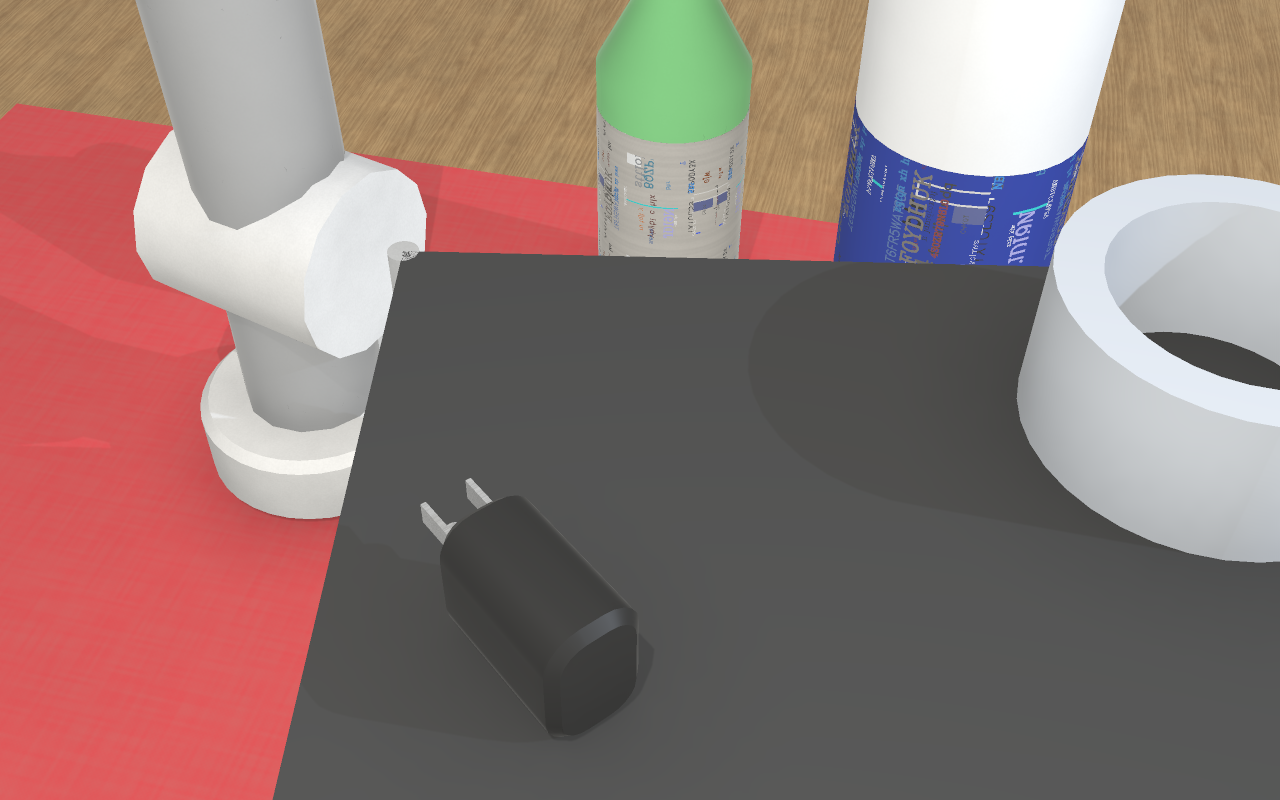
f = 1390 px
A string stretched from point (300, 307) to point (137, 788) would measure 7.1 in.
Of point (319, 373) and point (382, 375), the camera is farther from point (319, 373).
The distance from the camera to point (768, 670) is 13.0 in.
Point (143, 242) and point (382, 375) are 6.7 in apart.
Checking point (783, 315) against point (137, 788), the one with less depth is point (783, 315).
